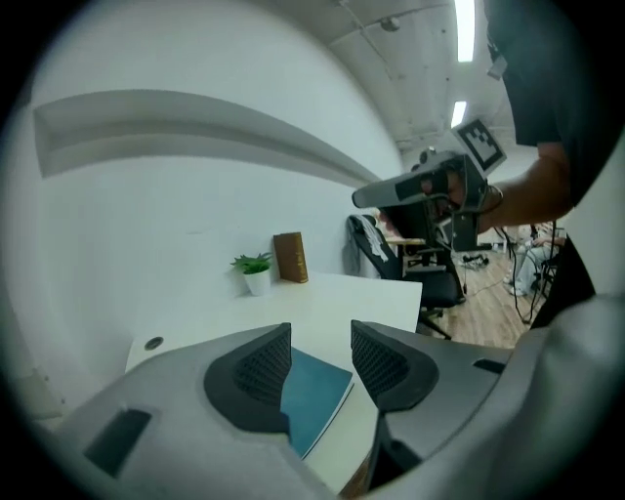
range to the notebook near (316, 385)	170 millimetres
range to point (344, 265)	1247 millimetres
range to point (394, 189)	136 millimetres
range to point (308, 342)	298 millimetres
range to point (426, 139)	2890 millimetres
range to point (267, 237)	679 millimetres
